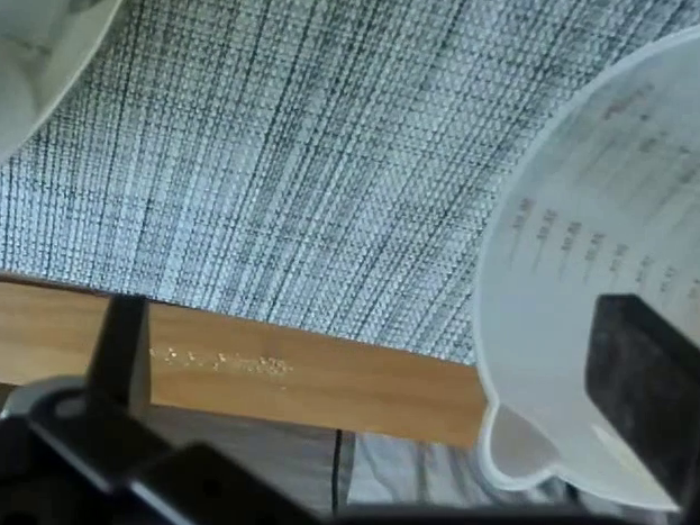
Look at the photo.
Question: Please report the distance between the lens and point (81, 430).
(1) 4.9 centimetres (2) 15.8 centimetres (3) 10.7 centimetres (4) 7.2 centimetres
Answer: (3) 10.7 centimetres

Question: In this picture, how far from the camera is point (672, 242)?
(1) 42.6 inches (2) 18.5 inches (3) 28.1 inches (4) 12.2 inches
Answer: (4) 12.2 inches

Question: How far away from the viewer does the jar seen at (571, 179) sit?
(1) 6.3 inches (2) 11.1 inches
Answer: (2) 11.1 inches

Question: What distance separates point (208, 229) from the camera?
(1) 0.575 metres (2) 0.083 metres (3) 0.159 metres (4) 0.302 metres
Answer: (4) 0.302 metres

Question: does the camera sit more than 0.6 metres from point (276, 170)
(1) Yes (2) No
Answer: (2) No

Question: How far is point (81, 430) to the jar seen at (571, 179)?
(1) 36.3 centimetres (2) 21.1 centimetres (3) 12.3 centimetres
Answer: (2) 21.1 centimetres

